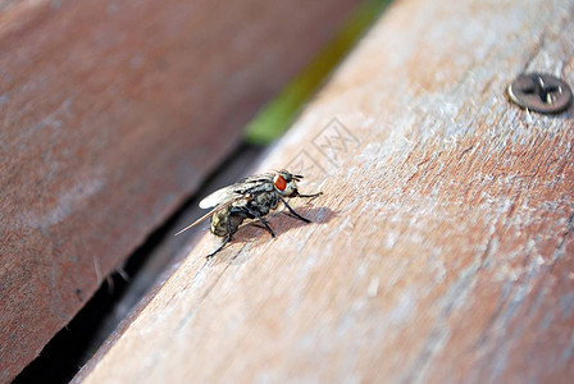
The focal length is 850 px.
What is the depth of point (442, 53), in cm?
8.8
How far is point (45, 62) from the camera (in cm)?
7.7
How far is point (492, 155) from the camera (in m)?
0.071
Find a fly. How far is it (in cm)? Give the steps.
Location: (249, 204)
Edges: (176, 233), (322, 192)
Size in pixels = √((322 - 176)² + (233 - 192)²) = 152 px
Actual size ≈ 1.5 cm
Distance from the camera = focal length × actual size / size in pixels = 850 × 1.5 / 152 = 8.4 cm
